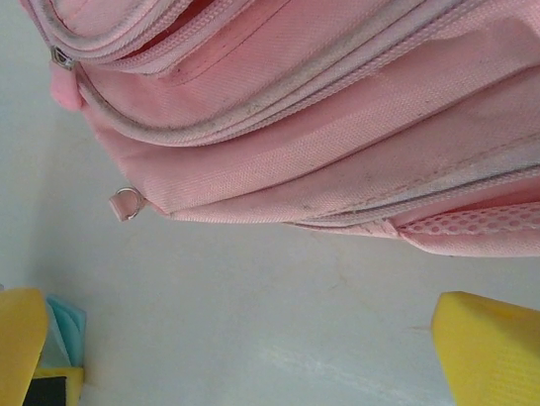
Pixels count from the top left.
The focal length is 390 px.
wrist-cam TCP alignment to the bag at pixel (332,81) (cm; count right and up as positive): (2.3, 4.8)
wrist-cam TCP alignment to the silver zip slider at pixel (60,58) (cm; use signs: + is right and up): (-6.4, 4.6)
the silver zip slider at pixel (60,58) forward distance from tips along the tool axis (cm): 7.2
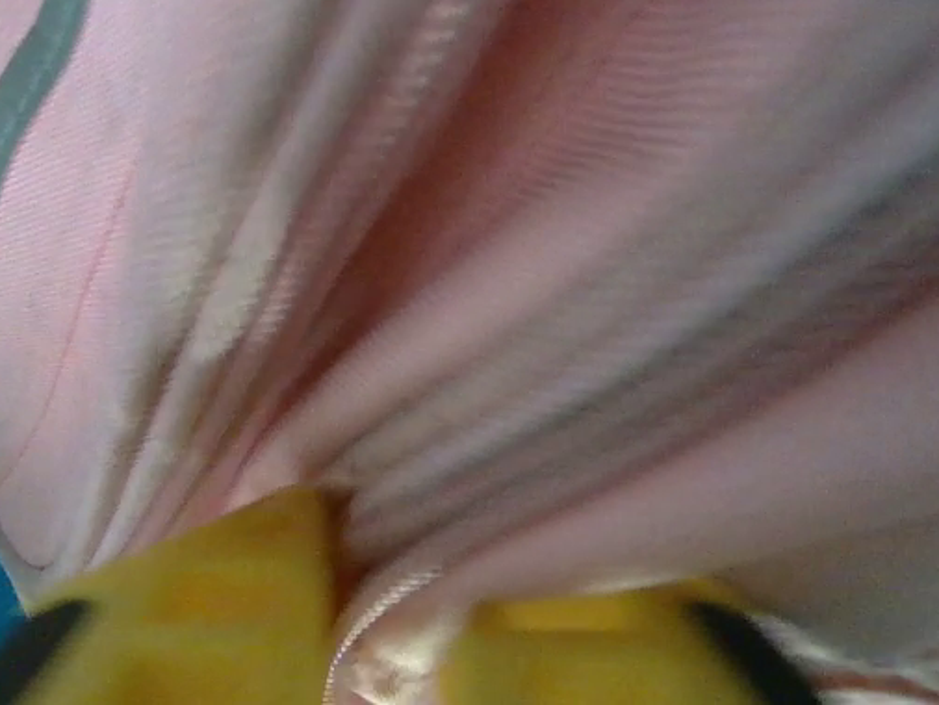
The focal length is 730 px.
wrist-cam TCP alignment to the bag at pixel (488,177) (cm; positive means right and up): (1.0, 4.7)
